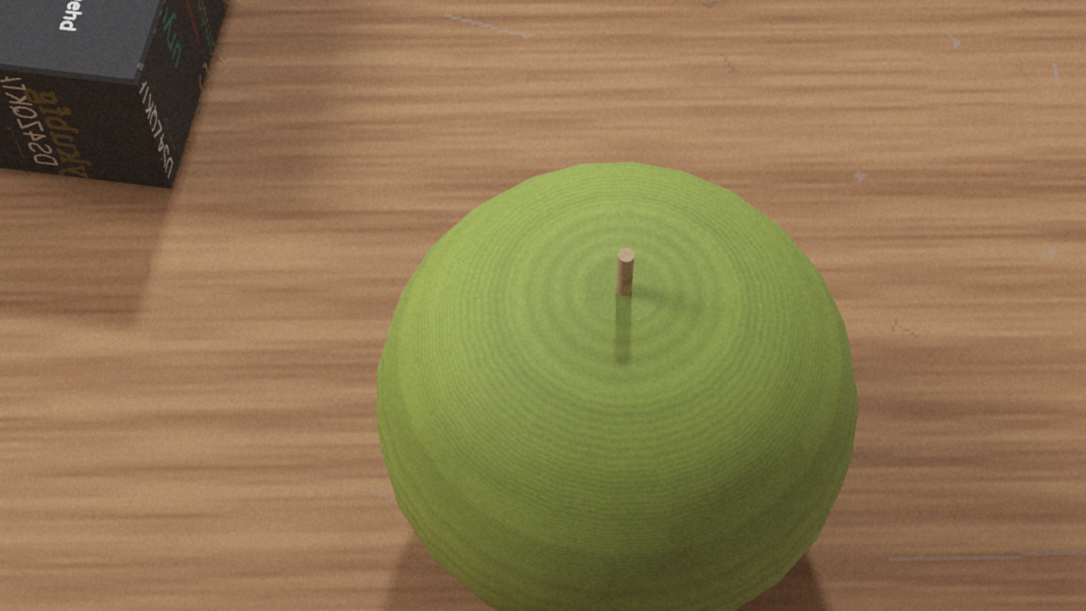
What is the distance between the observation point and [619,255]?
0.867 ft

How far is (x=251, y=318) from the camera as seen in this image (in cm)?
35.9

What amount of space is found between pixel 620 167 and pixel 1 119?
0.458 ft

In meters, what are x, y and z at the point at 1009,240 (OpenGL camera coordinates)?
(0.098, 0.014, -0.368)

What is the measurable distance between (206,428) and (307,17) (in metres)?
0.10

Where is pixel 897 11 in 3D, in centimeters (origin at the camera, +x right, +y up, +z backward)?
(8.0, 6.7, -39.8)

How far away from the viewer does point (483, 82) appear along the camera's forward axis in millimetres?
388

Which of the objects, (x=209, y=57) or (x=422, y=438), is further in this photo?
(x=209, y=57)

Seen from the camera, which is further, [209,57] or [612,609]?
[209,57]

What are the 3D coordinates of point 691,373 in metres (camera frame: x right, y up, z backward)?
(0.023, -0.010, -0.268)

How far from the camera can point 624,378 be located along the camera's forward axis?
0.27 metres

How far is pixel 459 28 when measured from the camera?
1.299 ft

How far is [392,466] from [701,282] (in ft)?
0.20

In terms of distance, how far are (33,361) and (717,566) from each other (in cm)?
15.4

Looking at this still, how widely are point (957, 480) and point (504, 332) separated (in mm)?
113

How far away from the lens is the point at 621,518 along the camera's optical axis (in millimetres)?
268

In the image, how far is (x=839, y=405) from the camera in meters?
0.28

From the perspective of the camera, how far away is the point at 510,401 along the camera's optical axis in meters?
0.27

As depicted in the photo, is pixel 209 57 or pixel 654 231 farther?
pixel 209 57

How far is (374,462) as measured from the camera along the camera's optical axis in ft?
1.12
